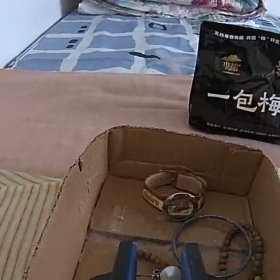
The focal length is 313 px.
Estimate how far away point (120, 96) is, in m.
0.507
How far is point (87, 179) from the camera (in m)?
0.287
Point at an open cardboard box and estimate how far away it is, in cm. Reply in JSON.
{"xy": [74, 208], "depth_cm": 25.9}
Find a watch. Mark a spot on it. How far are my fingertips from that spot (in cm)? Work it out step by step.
Where the fingertips would meet: pixel (155, 255), depth ≈ 13.1 cm
Watch: pixel (176, 195), depth ≈ 29.1 cm
Ahead = object depth − fingertip depth = 29.1 − 13.1 = 16.0 cm
Right of the fingertips ≈ 1.9 cm
Down from the fingertips ≈ -1.5 cm
Distance = √(ahead² + right² + down²) = √(16.0² + 1.9² + (-1.5)²) = 16.2 cm
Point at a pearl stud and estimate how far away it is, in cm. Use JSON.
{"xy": [171, 276], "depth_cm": 13.6}
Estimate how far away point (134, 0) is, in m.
1.001
